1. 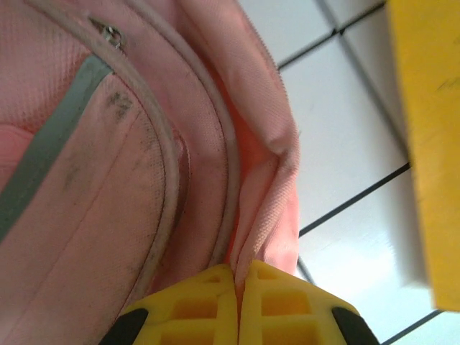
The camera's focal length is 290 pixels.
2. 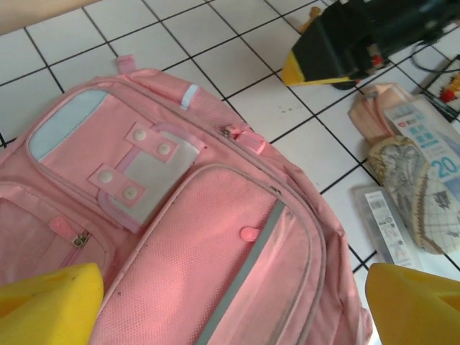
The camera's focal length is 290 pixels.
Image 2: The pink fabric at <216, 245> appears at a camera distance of 0.274 m.
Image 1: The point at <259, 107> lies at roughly 0.093 m from the camera.
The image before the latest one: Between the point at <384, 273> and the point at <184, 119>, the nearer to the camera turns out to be the point at <184, 119>.
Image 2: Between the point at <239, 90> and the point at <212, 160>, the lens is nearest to the point at <212, 160>.
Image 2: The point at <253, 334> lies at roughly 0.257 m from the camera.
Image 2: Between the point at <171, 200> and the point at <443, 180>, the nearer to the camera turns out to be the point at <171, 200>.
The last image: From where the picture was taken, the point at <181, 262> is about 0.264 m away.
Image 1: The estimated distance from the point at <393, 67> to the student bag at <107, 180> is 0.187 m.
